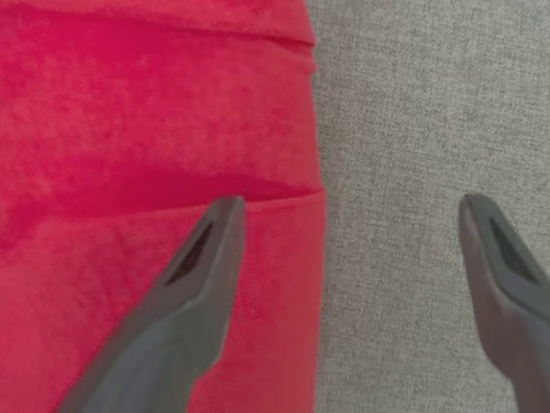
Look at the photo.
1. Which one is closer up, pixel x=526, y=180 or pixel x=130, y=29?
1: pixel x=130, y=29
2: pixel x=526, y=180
1: pixel x=130, y=29
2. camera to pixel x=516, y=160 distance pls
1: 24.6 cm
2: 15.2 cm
2: 15.2 cm
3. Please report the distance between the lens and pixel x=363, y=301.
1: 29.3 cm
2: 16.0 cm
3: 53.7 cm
2: 16.0 cm
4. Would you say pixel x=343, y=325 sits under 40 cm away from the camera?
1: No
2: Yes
2: Yes
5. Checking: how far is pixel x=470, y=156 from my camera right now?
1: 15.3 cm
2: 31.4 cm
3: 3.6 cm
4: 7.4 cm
1: 15.3 cm
